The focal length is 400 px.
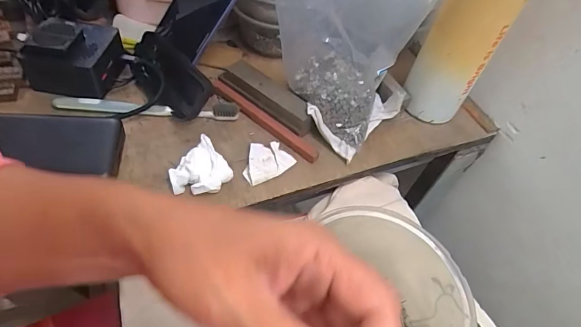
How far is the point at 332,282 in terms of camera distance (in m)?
0.161

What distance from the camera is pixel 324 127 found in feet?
1.389

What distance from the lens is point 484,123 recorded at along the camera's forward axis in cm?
48.7

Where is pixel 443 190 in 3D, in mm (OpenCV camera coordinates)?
(215, 37, 560)

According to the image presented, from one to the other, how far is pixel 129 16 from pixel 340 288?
45.1cm

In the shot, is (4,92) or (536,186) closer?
(4,92)

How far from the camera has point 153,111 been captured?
41.7 centimetres

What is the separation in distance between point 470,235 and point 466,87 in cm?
23.4

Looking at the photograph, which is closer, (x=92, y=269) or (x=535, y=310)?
(x=92, y=269)

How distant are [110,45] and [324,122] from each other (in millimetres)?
238

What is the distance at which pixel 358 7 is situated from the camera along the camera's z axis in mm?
406

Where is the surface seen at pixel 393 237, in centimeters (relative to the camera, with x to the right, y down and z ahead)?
(10.5, 7.6, 40.5)

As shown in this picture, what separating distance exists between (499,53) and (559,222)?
225 millimetres

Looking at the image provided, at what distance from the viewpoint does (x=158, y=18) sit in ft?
1.590

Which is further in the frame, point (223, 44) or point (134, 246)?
point (223, 44)

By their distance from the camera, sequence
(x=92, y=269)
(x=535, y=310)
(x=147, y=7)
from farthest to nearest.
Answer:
(x=535, y=310) → (x=147, y=7) → (x=92, y=269)

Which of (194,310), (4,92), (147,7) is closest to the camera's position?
(194,310)

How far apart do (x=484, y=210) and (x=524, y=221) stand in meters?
0.048

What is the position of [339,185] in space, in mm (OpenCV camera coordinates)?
(52, 24, 419)

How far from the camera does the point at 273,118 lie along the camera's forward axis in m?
0.426

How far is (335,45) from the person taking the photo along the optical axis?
0.364 m

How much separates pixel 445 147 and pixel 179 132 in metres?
0.297

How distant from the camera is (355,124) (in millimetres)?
425
